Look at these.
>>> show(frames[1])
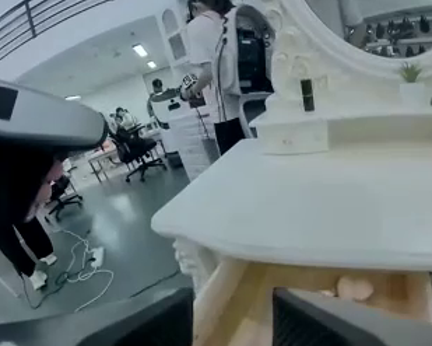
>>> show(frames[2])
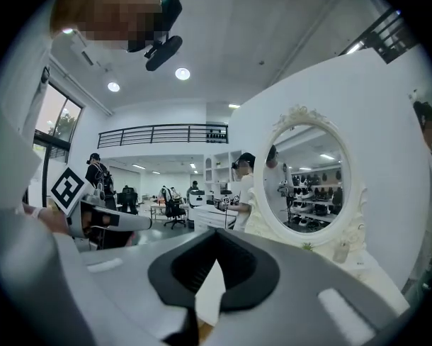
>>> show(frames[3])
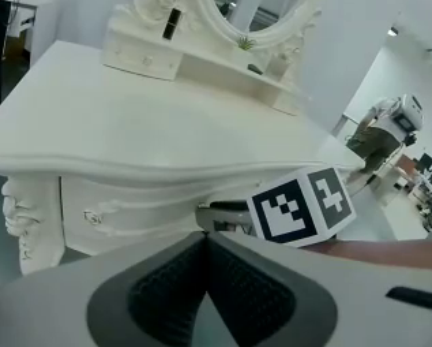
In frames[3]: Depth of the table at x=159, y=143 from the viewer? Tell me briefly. That's 258 mm.
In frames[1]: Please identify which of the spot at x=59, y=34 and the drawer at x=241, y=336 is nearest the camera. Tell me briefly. The drawer at x=241, y=336 is closer to the camera.
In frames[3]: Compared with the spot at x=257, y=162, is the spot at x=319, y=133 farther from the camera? Yes.
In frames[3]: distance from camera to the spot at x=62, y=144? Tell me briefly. Depth: 182 mm.
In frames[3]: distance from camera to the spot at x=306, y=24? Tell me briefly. That's 603 mm.
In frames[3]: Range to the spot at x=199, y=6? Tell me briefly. I'd estimate 428 mm.
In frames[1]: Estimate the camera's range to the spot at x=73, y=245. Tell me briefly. It's 1910 mm away.
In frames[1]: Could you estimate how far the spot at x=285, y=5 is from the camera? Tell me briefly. About 421 mm.
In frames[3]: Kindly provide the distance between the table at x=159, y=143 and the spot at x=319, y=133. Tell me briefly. Just about 663 mm.
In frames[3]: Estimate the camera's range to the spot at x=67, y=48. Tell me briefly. Looks like 357 mm.
